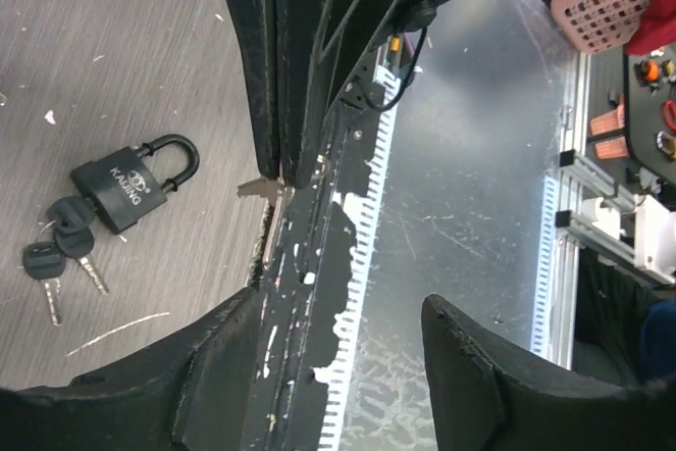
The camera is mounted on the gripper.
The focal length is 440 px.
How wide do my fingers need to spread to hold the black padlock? Approx. 50 millimeters
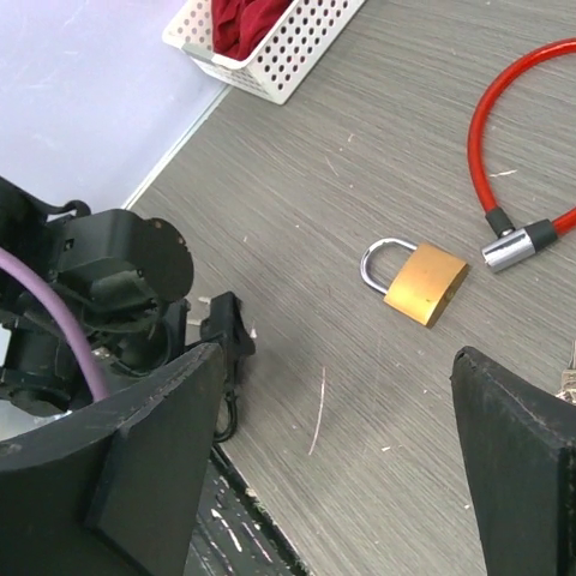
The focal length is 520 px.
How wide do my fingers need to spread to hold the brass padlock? Approx. 66 millimeters
